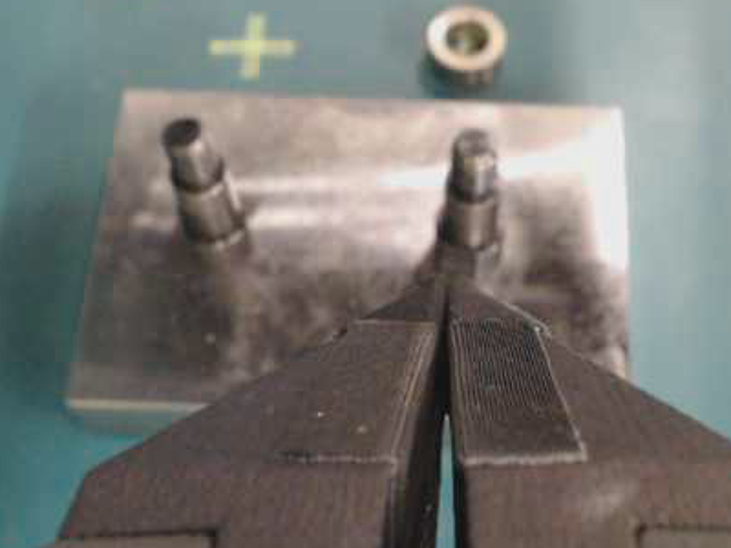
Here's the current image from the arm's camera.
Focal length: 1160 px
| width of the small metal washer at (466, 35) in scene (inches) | 1.1 |
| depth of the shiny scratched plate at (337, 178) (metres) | 0.336 |
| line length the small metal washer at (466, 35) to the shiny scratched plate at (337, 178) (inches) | 3.0 |
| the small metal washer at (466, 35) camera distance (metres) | 0.381 |
